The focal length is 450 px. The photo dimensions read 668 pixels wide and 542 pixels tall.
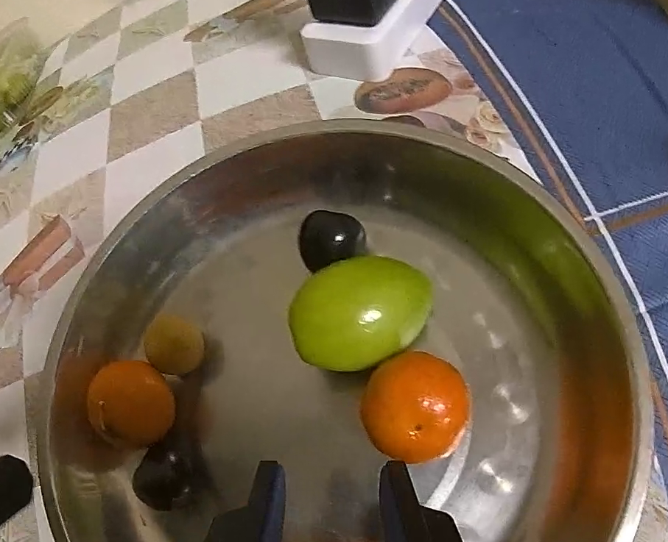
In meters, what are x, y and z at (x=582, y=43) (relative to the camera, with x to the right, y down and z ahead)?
(0.156, -0.155, 0.232)

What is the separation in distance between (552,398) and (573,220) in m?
0.066

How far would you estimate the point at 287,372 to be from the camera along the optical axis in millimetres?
176

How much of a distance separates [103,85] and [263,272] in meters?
0.233

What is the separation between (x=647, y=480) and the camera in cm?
10.4

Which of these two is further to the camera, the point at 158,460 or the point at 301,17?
the point at 301,17

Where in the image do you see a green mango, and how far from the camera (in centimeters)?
[359, 310], 14.5 centimeters

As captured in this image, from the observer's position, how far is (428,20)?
25.9 centimetres

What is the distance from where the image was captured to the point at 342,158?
0.621 feet

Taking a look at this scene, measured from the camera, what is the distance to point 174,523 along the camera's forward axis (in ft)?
0.509

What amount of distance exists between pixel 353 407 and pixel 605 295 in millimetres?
102

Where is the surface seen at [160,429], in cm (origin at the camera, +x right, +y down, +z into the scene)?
(-6.8, 5.9, 15.8)

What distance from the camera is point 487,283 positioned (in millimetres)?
173

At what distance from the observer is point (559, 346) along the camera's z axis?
0.152 meters

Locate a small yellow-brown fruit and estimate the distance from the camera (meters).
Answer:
(176, 342), 0.171 meters

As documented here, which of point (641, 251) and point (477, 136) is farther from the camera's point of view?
point (477, 136)

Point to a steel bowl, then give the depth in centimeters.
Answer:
(565, 237), 14.8 centimeters

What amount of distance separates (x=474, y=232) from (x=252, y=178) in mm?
97

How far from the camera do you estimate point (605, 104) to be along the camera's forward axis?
20.8 cm

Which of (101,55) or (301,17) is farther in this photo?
(101,55)

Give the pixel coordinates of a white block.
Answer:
[366,48]
